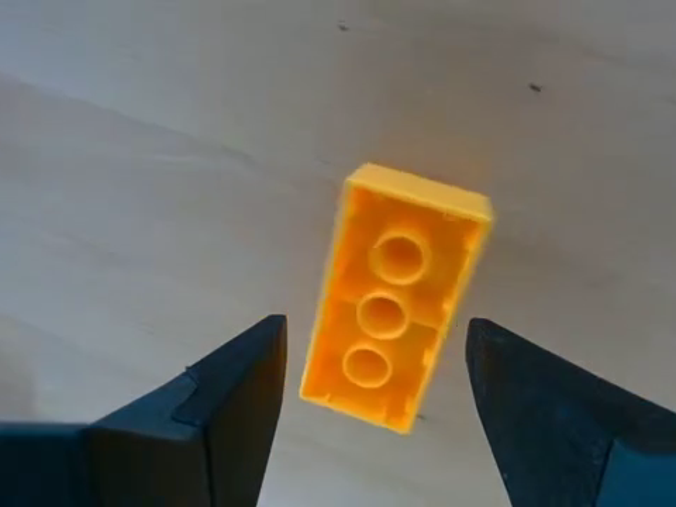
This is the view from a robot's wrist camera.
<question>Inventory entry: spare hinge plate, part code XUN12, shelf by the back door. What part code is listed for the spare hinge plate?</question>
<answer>XUN12</answer>
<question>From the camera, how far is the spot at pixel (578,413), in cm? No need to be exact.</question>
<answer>Approx. 6 centimeters.</answer>
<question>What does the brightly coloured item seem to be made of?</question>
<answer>It seems to be made of plastic.</answer>
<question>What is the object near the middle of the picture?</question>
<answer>An upside-down toy building brick</answer>
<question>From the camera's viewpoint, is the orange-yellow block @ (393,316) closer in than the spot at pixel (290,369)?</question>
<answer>Yes.</answer>
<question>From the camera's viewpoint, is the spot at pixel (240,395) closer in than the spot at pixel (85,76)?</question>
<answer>Yes.</answer>
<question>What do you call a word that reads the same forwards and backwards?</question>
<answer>A palindrome</answer>
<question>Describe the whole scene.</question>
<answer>An orange-yellow toy building brick lies upside down on a pale surface, showing three round tubes inside it. Two dark gripper fingers reach in from the bottom left and bottom right. The surface has faint streaks and a few small dark specks.</answer>
